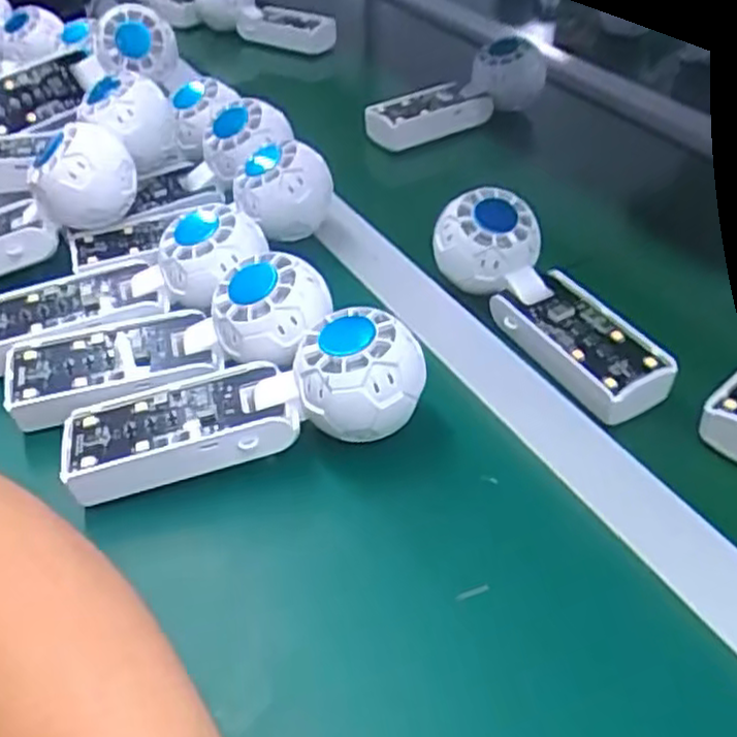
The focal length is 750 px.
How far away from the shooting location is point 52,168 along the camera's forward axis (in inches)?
17.73

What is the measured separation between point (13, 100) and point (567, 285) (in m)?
0.439

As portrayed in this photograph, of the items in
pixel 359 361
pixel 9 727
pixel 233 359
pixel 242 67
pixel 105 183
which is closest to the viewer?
pixel 9 727

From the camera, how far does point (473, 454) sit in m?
0.369

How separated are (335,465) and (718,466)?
0.204m

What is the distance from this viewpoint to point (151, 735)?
0.201 meters

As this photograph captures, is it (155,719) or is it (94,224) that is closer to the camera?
(155,719)

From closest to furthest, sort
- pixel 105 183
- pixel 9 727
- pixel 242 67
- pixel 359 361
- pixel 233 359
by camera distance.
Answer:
pixel 9 727 < pixel 359 361 < pixel 233 359 < pixel 105 183 < pixel 242 67

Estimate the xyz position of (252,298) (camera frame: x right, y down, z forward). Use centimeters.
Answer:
(-5.9, -3.5, 38.4)

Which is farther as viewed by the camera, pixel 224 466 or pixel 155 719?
pixel 224 466

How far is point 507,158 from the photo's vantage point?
76.6 centimetres

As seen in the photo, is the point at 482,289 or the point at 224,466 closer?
the point at 224,466

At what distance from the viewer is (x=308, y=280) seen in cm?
39.4

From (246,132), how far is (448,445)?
26.5cm

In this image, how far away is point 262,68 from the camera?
2.758 ft

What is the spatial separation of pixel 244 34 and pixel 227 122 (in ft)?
1.313

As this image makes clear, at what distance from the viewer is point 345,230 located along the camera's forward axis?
536mm

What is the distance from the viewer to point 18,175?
0.498m

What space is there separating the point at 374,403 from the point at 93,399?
14.4 centimetres

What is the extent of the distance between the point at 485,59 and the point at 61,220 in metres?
0.392

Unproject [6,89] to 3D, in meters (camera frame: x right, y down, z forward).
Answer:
(-0.277, -0.214, 0.577)

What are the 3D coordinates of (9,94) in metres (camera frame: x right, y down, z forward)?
(-0.275, -0.210, 0.578)

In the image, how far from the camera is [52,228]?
1.554ft
